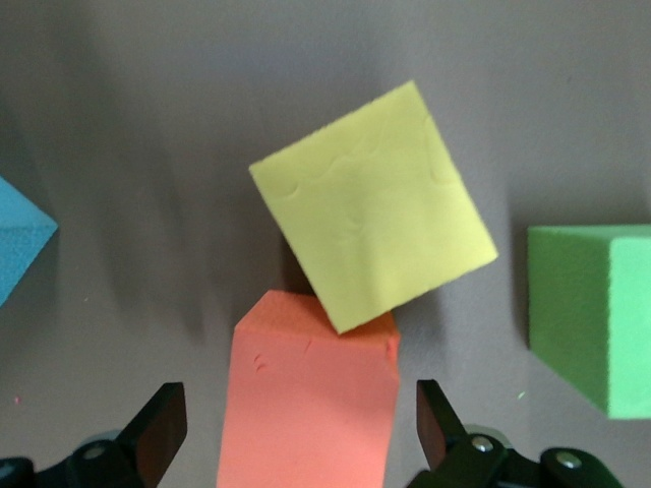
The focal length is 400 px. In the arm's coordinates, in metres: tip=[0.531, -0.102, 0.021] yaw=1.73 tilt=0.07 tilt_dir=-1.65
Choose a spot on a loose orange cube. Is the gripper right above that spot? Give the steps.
Loose orange cube: at (308, 402)
Spot straight below the gripper: (301, 388)
Gap right in the image ≈ 0.006 m
Gap up in the image ≈ 0.011 m, ignoring height (the point only appears below the landing spot because of the viewpoint)
Image right, in the arm's axes = (cos(yaw), sin(yaw)) = (cos(1.73), sin(1.73)) = (-0.159, 0.987)
Image up, in the arm's axes = (-sin(yaw), cos(yaw)) = (-0.987, -0.159)
Move = gap right × image right + gap up × image up = 0.006 × (-0.159, 0.987) + 0.011 × (-0.987, -0.159) = (-0.012, 0.004) m
Goal = tip + move = (0.531, -0.102) + (-0.012, 0.004) = (0.519, -0.098) m
Length of the move = √((-0.012)² + 0.004²) = 0.013 m
Lined up (within 0.02 m)? 0.013 < 0.02, so yes
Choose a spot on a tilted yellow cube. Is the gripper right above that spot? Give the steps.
Tilted yellow cube: at (372, 207)
Spot straight below the gripper: (301, 388)
Gap right in the image ≈ 0.027 m
Gap up in the image ≈ 0.076 m
Image right, in the arm's axes = (cos(yaw), sin(yaw)) = (cos(1.73), sin(1.73)) = (-0.159, 0.987)
Image up, in the arm's axes = (-sin(yaw), cos(yaw)) = (-0.987, -0.159)
Move = gap right × image right + gap up × image up = 0.027 × (-0.159, 0.987) + 0.076 × (-0.987, -0.159) = (-0.079, 0.015) m
Goal = tip + move = (0.531, -0.102) + (-0.079, 0.015) = (0.452, -0.087) m
Length of the move = √((-0.079)² + 0.015²) = 0.080 m
Lined up (within 0.02 m)? 0.080 ≥ 0.02, so no
